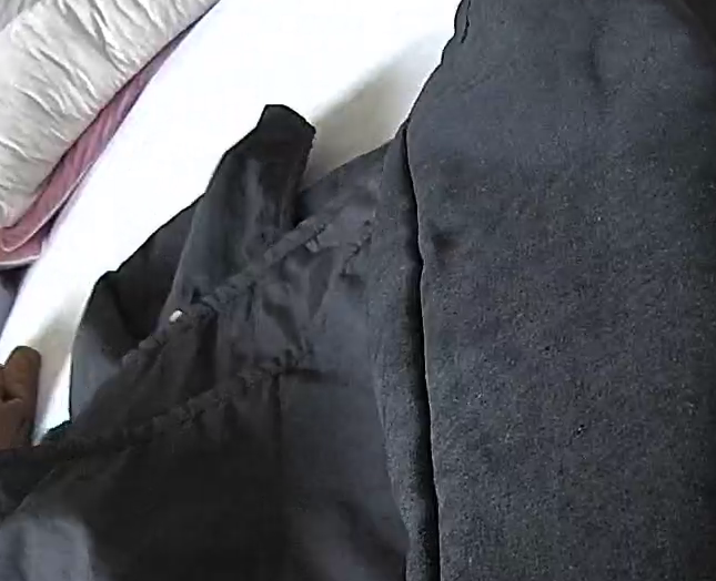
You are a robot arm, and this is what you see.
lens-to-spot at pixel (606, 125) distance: 97mm
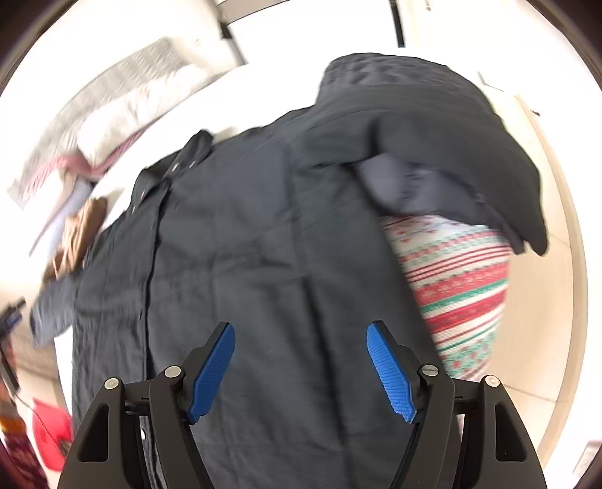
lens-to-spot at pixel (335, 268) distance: 178mm
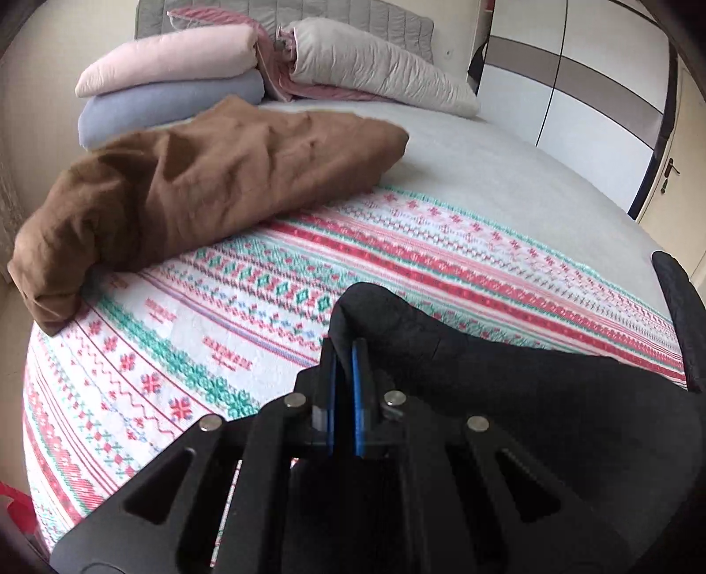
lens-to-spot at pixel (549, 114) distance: 1216mm
